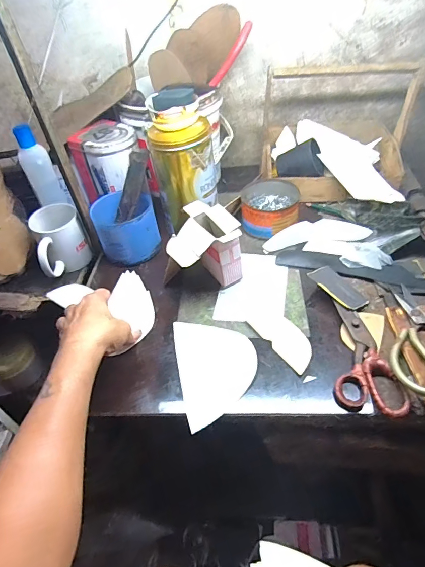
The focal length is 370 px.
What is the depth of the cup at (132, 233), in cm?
62.8
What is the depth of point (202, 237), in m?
0.51
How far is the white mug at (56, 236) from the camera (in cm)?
65.4
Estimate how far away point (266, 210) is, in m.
0.63
